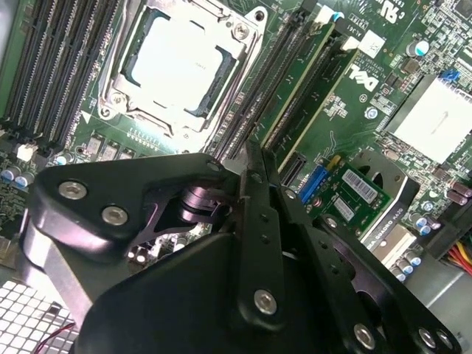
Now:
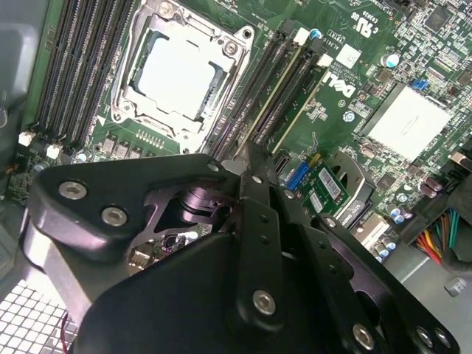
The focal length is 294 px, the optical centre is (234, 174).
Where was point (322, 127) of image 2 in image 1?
[341, 126]
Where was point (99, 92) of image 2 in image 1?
[84, 83]
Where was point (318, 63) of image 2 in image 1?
[343, 48]
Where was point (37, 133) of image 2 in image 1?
[7, 130]
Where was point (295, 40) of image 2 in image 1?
[316, 20]
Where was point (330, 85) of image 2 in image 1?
[350, 77]
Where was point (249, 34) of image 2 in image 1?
[262, 16]
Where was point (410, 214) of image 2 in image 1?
[438, 224]
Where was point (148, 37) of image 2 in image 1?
[145, 17]
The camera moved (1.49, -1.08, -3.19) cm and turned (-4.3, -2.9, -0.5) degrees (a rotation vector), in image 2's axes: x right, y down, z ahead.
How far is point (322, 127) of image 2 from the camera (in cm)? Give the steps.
Match in image 1: (341, 126)
Lens distortion: small
Corrected for the turn = (341, 126) rotated by (4.3, 2.9, 0.5) degrees = (361, 103)
Disparity in x = 361 - 322 = 39 px
Pixels from centre = 361 - 234 = 127 px
Depth = (focal length * move right - pixels from centre * move ahead) / disparity = (294 * 1.49 - 127 * (-3.19)) / 39 = (438.06 - (-405.13)) / 39 = 843.19 / 39 = 21.6 cm
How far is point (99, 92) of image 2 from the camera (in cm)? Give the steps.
Match in image 1: (84, 83)
Lens distortion: small
Corrected for the turn = (84, 83) rotated by (4.3, 2.9, 0.5) degrees = (100, 59)
Disparity in y = 59 - 92 = -33 px
Pixels from centre = 59 - 174 = -115 px
Depth = (focal length * move down - pixels from centre * move ahead) / disparity = (294 * (-1.08) - (-115) * (-3.19)) / (-33) = (-317.52 - 366.85) / (-33) = -684.37 / (-33) = 20.7 cm
